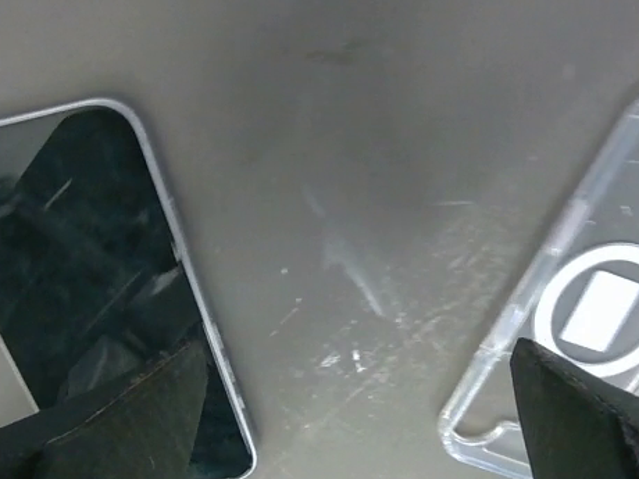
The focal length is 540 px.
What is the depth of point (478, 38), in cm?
16.4
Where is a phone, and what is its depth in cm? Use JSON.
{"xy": [50, 206], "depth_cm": 17.2}
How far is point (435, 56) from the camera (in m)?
0.166
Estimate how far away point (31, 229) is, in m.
0.173
